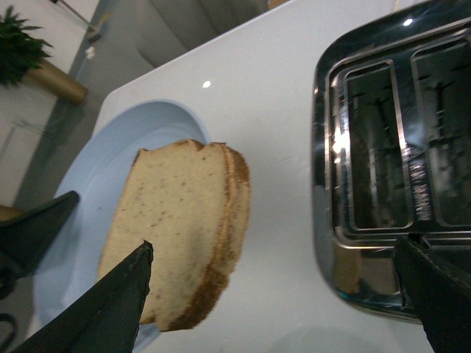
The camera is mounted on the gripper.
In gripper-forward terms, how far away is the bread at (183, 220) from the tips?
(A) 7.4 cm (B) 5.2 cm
(B)
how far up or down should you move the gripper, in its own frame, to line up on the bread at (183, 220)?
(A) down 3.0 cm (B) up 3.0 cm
(A)
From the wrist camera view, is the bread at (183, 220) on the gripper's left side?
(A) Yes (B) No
(A)
